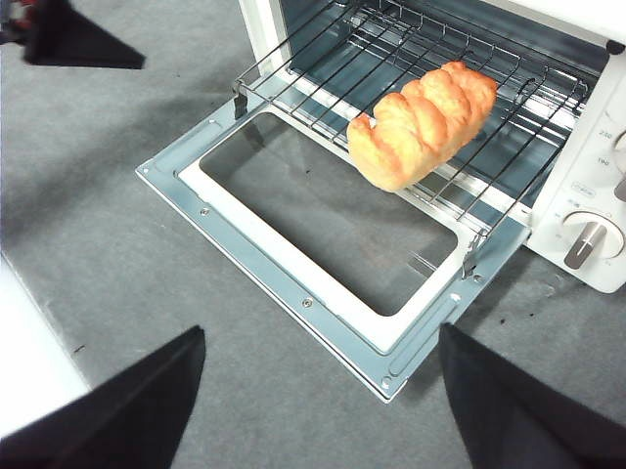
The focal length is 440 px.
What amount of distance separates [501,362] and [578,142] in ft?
0.63

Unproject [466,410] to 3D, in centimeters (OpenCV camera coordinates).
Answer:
(3.4, 4.1, 10.3)

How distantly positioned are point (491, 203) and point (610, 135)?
0.12 m

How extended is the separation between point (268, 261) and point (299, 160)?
137mm

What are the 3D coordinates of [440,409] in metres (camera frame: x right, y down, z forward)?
(0.083, 0.123, 0.309)

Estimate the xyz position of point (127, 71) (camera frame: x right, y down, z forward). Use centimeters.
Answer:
(-23.3, -19.5, 53.5)

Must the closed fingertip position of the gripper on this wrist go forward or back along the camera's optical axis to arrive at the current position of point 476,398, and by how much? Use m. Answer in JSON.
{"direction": "back", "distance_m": 0.027}

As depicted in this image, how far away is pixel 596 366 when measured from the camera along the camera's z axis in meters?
0.31

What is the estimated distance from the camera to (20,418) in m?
0.33

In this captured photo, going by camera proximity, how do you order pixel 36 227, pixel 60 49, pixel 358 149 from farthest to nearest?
pixel 36 227 > pixel 60 49 > pixel 358 149

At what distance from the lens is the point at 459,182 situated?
1.141 ft

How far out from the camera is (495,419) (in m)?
0.09

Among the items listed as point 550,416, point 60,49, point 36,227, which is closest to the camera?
point 550,416

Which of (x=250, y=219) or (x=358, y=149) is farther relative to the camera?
(x=250, y=219)

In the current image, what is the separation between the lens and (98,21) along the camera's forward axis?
1.962 feet

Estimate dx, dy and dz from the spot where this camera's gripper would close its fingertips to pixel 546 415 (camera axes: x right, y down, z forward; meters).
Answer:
(0.038, 0.002, -0.047)

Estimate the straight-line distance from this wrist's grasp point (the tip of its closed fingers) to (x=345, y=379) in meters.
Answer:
0.22

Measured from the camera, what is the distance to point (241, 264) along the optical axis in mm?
345

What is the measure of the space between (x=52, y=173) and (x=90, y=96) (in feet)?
0.37

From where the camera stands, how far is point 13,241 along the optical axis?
1.384ft

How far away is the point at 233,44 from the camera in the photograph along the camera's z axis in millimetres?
543

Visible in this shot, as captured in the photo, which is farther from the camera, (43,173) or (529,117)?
(43,173)

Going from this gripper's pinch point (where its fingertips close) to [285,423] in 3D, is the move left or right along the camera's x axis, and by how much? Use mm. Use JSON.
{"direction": "left", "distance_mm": 26}

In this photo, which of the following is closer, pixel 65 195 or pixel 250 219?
pixel 250 219

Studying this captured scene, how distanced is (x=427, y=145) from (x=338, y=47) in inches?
9.36

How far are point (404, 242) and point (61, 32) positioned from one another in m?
0.31

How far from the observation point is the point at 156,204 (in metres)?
0.43
